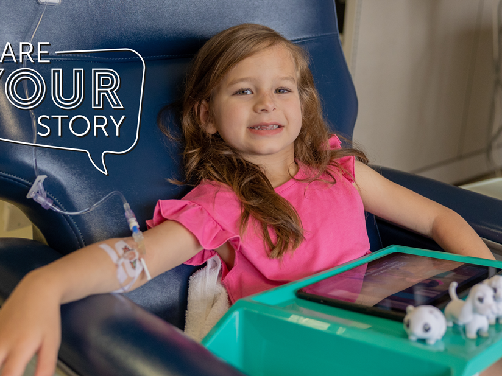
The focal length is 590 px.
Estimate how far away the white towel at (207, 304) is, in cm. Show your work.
Edges: (209, 258), (200, 342)
True size: about 12.5 cm
Apparent size = sqrt((209 - 200)^2 + (342 - 258)^2) = 84 px
Depth = focal length * true size / apparent size = 590 * 12.5 / 84 = 87.8 cm
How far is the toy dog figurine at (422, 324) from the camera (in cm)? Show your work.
Edges: (403, 324), (446, 324)
True size: about 3.9 cm
Apparent size = 446 - 403 = 43 px
Depth = focal length * true size / apparent size = 590 * 3.9 / 43 = 53.5 cm
